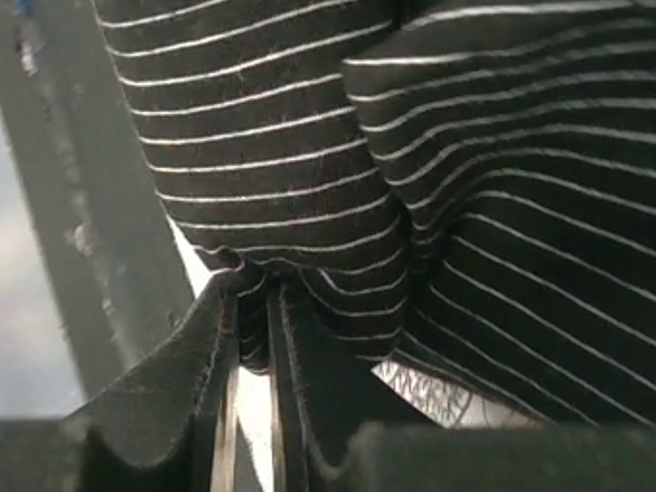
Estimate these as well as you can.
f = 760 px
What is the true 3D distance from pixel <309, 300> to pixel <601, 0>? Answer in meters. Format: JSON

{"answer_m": 0.067}

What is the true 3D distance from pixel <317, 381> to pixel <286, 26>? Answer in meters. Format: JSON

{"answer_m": 0.047}

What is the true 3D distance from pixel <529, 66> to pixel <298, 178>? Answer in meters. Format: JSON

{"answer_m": 0.037}

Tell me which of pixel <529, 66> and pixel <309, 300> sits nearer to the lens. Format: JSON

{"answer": "pixel <529, 66>"}

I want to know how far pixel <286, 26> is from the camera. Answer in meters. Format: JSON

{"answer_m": 0.100}

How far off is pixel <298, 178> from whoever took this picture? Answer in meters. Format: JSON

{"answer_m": 0.110}

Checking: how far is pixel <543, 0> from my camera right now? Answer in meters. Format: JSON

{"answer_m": 0.080}

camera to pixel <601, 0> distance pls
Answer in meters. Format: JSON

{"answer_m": 0.077}

